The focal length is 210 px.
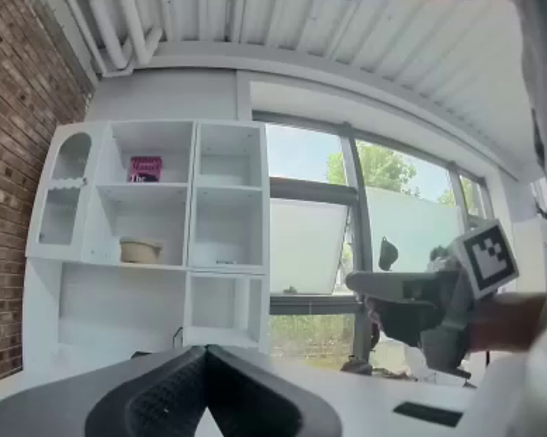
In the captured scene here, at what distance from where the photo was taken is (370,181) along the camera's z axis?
75.27 inches

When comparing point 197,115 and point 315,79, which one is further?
point 315,79

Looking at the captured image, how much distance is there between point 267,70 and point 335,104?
610mm

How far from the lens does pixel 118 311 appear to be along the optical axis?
78.8 centimetres

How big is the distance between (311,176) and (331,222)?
15.34 inches

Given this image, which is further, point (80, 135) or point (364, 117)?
point (364, 117)

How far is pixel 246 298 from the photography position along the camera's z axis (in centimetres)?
96.8

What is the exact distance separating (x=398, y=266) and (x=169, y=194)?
186.3 centimetres

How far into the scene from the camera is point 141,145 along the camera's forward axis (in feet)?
2.98

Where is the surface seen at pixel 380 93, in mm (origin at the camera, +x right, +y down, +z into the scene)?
(943, -1047, 1722)

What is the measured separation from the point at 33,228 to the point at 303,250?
1590mm

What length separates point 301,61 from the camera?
4.936 feet

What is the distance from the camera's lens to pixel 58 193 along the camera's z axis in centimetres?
57.9

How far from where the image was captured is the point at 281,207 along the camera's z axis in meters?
1.60

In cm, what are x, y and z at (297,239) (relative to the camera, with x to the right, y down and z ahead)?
(17.5, 14.9, 157.3)

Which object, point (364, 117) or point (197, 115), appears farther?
point (364, 117)

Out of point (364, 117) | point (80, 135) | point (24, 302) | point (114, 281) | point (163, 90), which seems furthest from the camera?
point (364, 117)

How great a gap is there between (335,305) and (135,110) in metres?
1.89

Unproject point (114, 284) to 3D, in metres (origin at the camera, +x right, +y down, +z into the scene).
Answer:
(-0.776, 0.322, 0.818)

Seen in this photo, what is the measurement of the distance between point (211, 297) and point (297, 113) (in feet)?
5.35

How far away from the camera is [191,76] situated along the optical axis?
133.5 centimetres

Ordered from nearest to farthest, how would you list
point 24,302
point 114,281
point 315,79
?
point 24,302 < point 114,281 < point 315,79

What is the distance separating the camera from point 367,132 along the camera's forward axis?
2075mm
